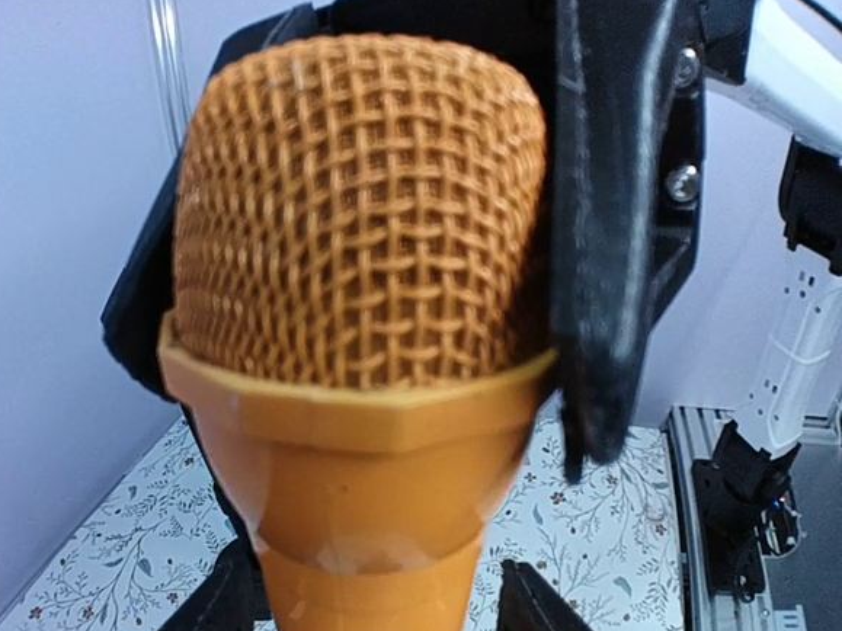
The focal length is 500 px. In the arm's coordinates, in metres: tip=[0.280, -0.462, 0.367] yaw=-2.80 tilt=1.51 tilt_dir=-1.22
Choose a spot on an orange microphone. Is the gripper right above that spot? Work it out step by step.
Orange microphone: at (355, 354)
Spot straight below the gripper: (373, 586)
Offset right in the picture ~ 0.004 m
Offset up in the picture ~ -0.016 m, after correcting for the viewing angle (in raw pixels, the point is above the landing spot)
Picture right, in the arm's axes = (cos(yaw), sin(yaw)) = (cos(-2.80), sin(-2.80)) = (-0.942, -0.335)
Picture up, in the arm's axes = (-sin(yaw), cos(yaw)) = (0.335, -0.942)
Move = offset right * picture right + offset up * picture up = 0.004 * (-0.942, -0.335) + (-0.016) * (0.335, -0.942) = (-0.009, 0.014) m
Goal = tip + move = (0.280, -0.462) + (-0.009, 0.014) = (0.271, -0.448) m
Distance to move = sqrt((-0.009)**2 + 0.014**2) = 0.017 m
Lined up (within 0.02 m)? 0.017 < 0.02, so yes
